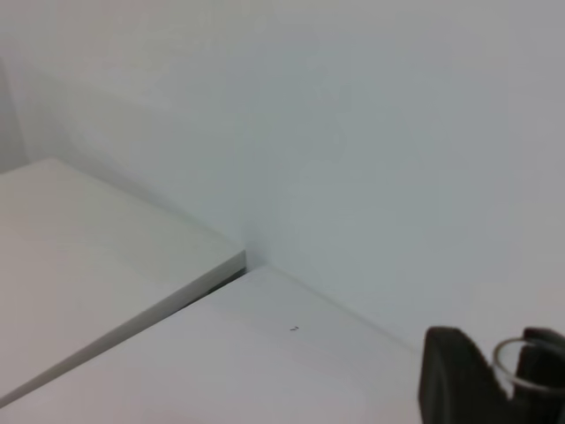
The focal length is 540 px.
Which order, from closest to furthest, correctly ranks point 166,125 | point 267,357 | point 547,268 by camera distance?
point 547,268
point 267,357
point 166,125

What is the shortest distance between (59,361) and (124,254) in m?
0.195

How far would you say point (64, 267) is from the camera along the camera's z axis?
714 mm

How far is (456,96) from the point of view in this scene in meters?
0.450

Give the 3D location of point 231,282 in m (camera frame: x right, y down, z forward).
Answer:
(-0.054, 0.072, 0.704)

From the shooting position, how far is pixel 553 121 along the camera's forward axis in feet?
1.333

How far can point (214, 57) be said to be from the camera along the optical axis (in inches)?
24.67

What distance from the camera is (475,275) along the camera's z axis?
0.519m

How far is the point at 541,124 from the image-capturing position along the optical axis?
414 mm

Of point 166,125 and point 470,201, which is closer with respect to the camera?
point 470,201

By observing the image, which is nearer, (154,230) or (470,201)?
(470,201)

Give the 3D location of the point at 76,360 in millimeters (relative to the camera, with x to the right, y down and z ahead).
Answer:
(-213, 144, 588)

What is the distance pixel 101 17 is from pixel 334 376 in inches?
22.13

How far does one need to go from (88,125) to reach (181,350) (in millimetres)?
472

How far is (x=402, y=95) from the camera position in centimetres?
48.3

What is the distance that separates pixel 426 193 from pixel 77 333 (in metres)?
0.410

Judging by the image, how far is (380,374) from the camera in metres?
0.578

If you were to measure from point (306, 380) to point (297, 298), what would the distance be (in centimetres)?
13.0

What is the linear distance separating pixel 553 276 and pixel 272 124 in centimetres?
32.4

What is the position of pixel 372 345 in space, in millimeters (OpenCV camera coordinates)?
(113, 134, 612)

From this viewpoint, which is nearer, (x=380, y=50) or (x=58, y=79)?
(x=380, y=50)

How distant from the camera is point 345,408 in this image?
21.25 inches

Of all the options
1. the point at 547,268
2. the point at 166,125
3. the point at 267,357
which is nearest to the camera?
the point at 547,268
